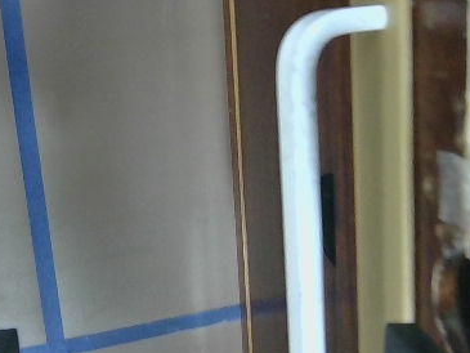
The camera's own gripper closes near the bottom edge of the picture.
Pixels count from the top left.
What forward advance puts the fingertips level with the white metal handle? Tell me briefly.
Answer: Still 27 millimetres.
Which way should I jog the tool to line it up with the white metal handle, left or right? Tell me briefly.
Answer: Right.
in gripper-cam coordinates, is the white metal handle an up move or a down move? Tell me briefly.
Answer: Move up in the image.
